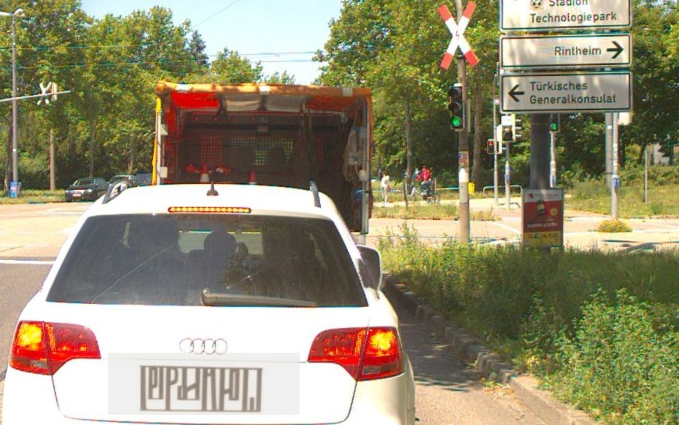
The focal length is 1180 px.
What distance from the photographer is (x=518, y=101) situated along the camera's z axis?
18.8 metres

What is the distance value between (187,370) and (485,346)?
595cm

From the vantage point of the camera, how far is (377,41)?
70.9 meters

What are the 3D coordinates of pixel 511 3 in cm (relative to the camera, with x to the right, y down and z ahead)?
(269, -314, 1879)

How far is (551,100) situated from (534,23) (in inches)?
47.1

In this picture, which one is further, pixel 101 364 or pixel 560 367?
pixel 560 367

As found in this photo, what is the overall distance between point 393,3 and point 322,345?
2610 inches

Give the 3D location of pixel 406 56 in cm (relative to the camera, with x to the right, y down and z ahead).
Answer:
(366, -815, 6487)

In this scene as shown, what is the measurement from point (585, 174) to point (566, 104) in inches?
1851

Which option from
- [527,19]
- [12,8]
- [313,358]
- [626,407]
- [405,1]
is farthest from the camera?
[12,8]

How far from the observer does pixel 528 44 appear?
61.6ft

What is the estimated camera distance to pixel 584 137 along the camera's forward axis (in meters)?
64.0

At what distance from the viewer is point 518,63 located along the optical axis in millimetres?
18824

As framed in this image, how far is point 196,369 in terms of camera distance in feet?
14.1

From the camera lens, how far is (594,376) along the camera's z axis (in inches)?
294

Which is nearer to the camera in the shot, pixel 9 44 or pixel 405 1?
pixel 405 1

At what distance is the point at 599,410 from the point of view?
7.21m

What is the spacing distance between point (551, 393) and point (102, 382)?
430 cm

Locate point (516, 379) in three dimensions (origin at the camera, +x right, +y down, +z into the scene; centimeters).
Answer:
(126, 113, 863)

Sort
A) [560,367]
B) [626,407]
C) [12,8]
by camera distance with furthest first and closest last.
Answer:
[12,8]
[560,367]
[626,407]

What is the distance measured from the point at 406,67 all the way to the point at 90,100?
25988mm

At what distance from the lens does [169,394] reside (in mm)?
4358

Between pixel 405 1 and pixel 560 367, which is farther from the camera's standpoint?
pixel 405 1
